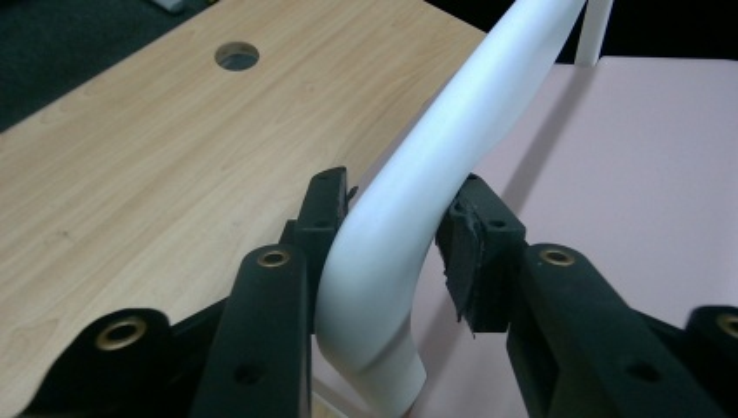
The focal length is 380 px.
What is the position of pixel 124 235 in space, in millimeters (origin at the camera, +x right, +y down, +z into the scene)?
(-206, 22, 316)

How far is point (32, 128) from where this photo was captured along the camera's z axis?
356mm

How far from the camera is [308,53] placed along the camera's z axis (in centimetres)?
45.0

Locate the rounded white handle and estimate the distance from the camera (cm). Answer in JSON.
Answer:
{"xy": [409, 216], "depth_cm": 8.9}

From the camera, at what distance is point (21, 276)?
29.2 cm

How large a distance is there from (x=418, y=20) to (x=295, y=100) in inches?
8.60

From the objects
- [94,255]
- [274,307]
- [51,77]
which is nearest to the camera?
[274,307]

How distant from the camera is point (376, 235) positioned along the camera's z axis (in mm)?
86

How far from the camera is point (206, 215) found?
334mm

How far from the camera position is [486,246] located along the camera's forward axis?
81mm

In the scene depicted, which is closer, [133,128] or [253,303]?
[253,303]

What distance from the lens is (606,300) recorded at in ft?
0.21

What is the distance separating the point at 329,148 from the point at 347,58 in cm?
13.8

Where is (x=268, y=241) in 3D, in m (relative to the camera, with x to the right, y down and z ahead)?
(-0.087, 0.028, 0.329)

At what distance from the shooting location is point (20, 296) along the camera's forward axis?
11.20 inches

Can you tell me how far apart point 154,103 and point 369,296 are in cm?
39.5

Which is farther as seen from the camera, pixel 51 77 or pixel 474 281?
pixel 51 77

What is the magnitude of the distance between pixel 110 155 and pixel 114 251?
101 mm
